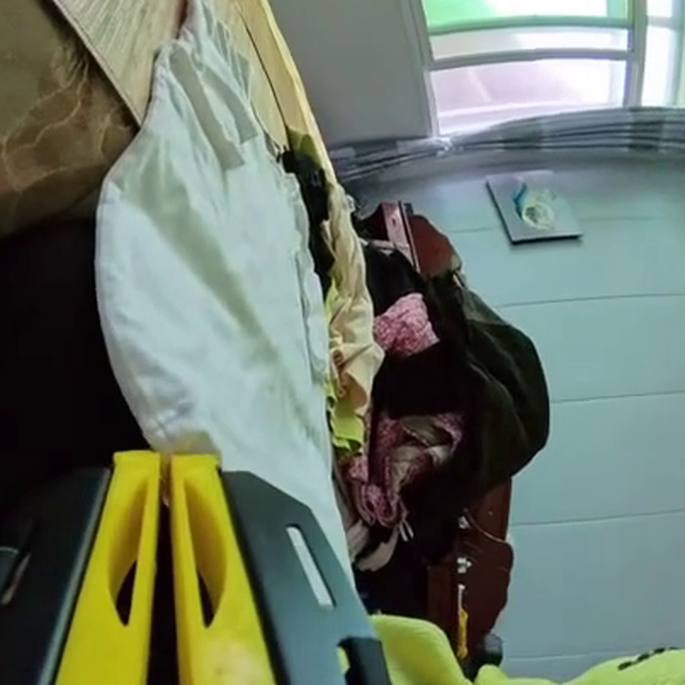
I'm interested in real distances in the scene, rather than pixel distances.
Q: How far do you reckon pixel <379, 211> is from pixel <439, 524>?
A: Just about 1.93 m.
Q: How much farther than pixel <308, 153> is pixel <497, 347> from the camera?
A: Pixel <497, 347> sits 0.22 m further back.
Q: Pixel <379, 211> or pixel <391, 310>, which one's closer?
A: Pixel <391, 310> is closer.
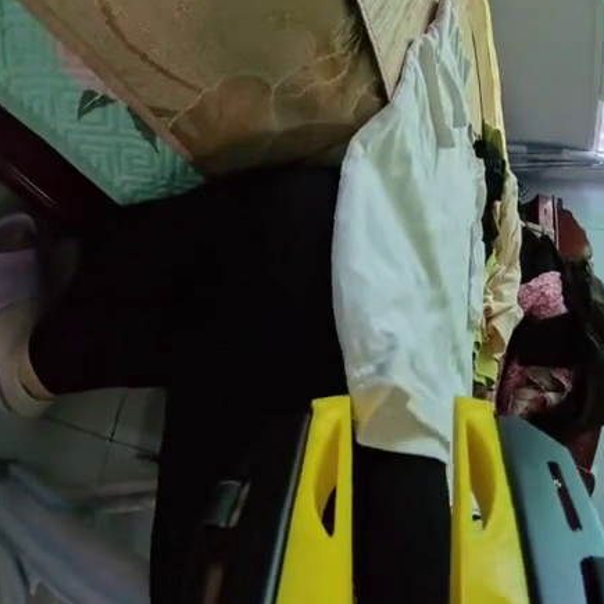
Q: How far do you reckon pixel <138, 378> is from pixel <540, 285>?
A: Just about 1.06 m.
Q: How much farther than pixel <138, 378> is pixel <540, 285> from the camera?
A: Pixel <540, 285> sits 0.65 m further back.
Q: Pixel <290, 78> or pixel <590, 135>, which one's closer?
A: Pixel <290, 78> is closer.
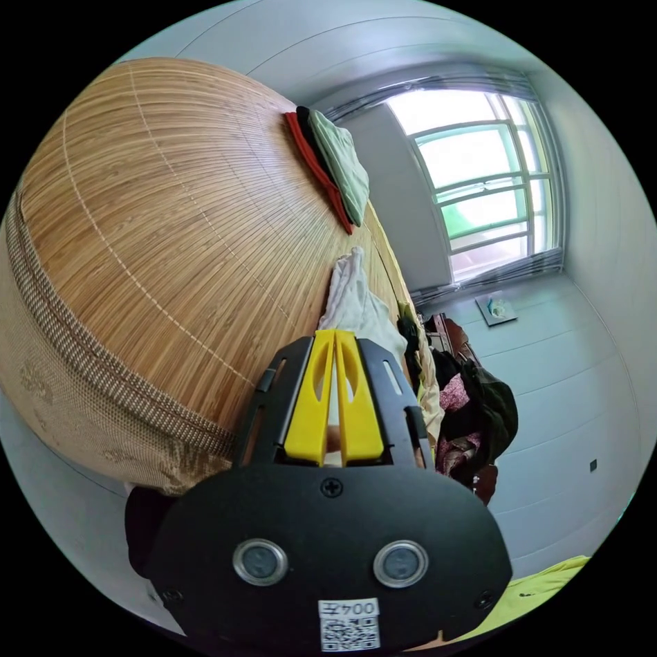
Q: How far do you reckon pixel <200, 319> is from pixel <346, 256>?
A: Just about 0.29 m.
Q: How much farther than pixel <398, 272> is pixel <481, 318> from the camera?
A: Pixel <481, 318> sits 0.67 m further back.
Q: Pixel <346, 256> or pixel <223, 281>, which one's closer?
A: Pixel <223, 281> is closer.
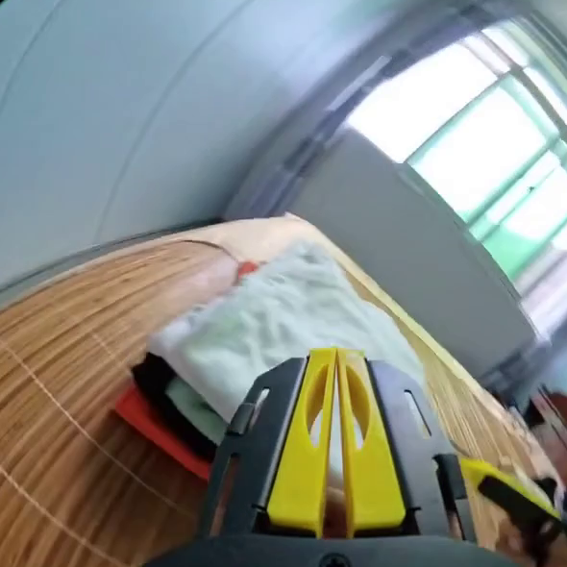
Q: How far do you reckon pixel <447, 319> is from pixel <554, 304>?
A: Just about 1.13 m.
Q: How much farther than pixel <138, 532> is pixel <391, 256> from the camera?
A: Pixel <391, 256> sits 1.67 m further back.
